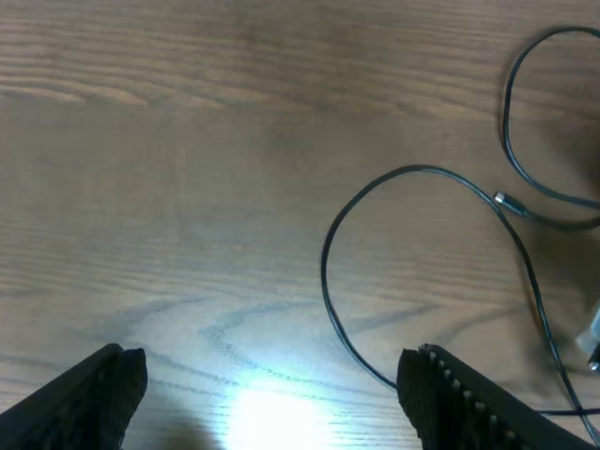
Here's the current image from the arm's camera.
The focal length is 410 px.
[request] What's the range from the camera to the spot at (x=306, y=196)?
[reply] Approximately 38.7 cm.
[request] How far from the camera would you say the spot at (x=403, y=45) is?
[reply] The depth is 40.5 cm.
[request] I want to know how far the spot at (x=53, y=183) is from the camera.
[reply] The spot at (x=53, y=183) sits about 36.7 cm away.
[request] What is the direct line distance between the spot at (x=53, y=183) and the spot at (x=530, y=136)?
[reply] I get 46.2 cm.
